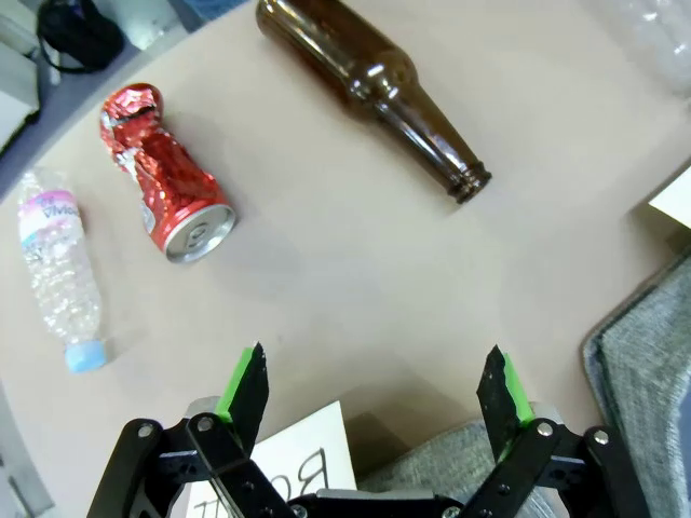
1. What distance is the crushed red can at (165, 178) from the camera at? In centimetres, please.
Approximately 21.9 centimetres
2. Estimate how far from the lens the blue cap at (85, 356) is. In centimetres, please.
Approximately 23.4 centimetres
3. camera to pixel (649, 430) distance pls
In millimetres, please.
Approximately 139 millimetres
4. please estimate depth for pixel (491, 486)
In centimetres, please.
Approximately 7.2 centimetres
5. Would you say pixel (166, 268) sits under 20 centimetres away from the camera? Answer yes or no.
No
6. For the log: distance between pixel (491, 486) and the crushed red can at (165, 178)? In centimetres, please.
Approximately 22.8 centimetres
